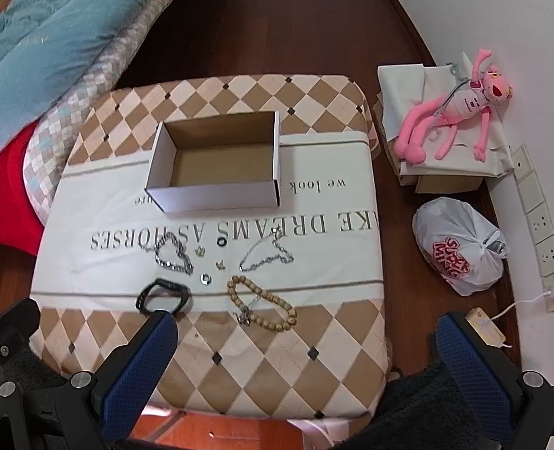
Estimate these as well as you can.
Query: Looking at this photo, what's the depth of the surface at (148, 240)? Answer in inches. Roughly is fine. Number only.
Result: 17
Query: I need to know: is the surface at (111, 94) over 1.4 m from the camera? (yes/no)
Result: no
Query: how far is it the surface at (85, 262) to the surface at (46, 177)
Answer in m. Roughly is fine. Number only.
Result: 0.25
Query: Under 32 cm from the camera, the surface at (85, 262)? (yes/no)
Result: no
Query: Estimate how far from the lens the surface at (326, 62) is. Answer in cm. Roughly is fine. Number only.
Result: 121
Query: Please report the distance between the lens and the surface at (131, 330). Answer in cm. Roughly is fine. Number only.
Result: 38
